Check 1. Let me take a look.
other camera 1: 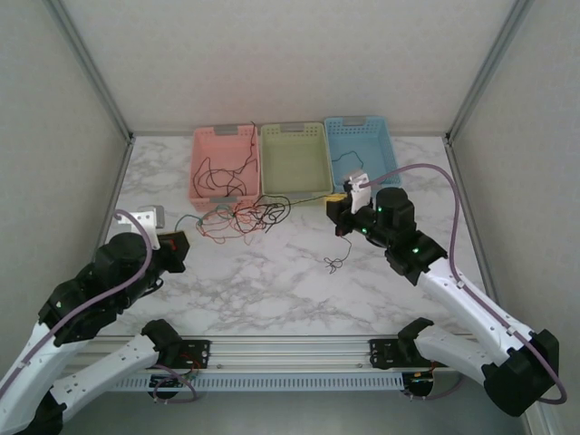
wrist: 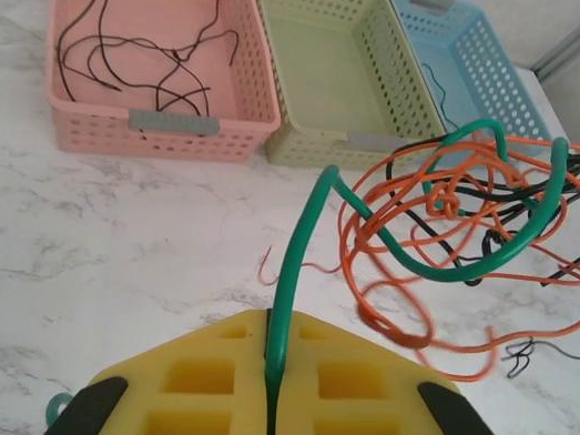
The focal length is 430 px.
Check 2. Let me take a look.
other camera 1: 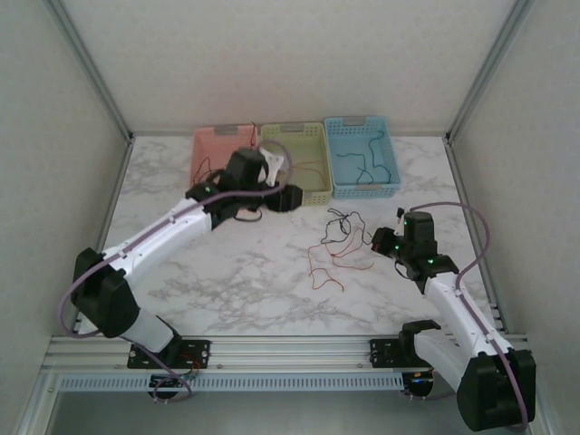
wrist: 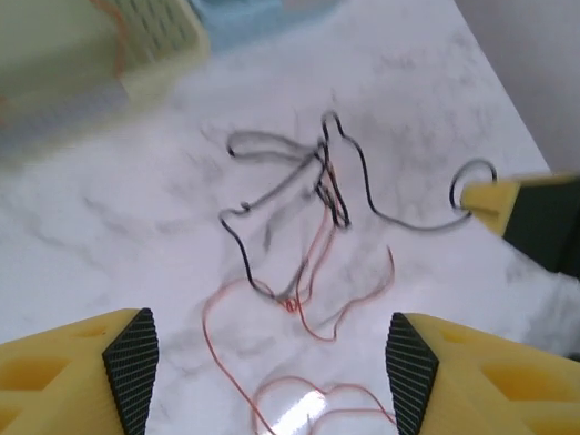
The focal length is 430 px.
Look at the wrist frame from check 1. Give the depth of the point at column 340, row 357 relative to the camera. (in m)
0.073m.
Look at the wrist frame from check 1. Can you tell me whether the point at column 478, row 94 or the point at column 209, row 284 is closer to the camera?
The point at column 209, row 284 is closer.
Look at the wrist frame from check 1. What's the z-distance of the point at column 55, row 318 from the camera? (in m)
Depth: 0.341m.
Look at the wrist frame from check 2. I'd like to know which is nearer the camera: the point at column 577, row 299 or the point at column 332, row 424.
The point at column 332, row 424 sits closer.
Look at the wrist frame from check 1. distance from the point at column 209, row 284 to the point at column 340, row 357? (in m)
About 0.348m.
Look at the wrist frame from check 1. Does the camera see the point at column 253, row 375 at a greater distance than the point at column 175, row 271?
no
